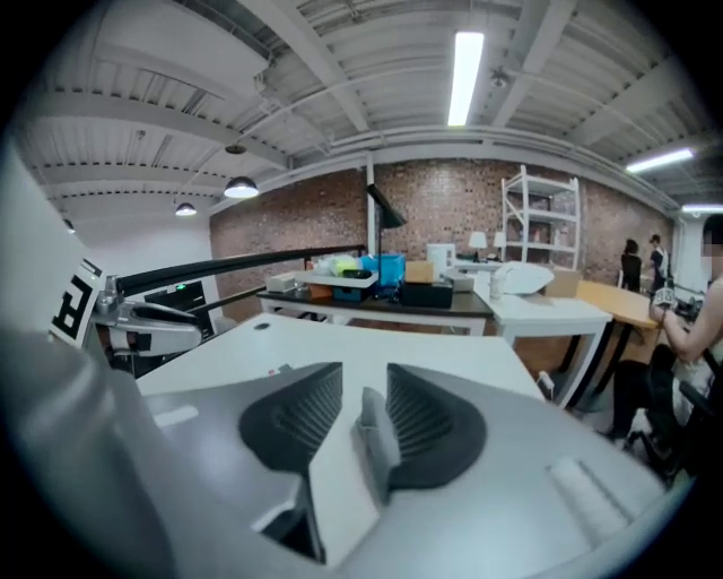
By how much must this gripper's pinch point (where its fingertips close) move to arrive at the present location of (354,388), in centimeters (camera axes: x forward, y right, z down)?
(16.4, -1.2, 13.5)

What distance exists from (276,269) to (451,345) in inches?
157.83

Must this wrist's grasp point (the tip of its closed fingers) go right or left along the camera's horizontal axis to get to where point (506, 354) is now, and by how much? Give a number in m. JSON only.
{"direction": "right", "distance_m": 0.329}

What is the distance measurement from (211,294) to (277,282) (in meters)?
5.967

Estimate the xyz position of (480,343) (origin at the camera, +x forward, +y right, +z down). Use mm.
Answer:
(362, 288, 153)

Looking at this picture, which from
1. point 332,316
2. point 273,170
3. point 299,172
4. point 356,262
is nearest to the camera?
point 356,262

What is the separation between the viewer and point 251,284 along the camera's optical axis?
408.6cm

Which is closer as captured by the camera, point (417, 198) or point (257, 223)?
point (417, 198)

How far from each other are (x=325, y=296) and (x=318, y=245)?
2585 mm

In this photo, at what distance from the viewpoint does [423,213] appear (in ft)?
8.065

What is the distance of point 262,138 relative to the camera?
2.098 meters

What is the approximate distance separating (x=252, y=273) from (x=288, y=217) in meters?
1.878

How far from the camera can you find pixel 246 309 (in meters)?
4.397

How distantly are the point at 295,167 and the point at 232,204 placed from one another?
2.322 meters

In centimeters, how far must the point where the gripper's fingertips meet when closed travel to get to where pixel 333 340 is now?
34.2

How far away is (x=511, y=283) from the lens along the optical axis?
68.4cm

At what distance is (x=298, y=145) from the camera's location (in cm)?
253.0

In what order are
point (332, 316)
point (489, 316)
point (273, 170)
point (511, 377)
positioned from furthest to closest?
point (273, 170) > point (332, 316) > point (489, 316) > point (511, 377)

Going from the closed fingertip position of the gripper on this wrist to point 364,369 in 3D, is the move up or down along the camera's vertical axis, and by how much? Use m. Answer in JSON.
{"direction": "down", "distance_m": 0.123}

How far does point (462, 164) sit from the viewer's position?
2076 millimetres

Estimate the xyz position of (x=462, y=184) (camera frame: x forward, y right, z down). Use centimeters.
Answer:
(215.8, 147.2, -146.0)

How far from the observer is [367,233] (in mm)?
2825

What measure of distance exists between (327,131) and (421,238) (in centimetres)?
229.1

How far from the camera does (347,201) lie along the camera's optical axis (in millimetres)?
2818

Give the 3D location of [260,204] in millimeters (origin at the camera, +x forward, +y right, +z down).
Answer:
(3456, -2478, -1837)

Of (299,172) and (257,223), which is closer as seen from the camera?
(299,172)

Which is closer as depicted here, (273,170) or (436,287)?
(436,287)
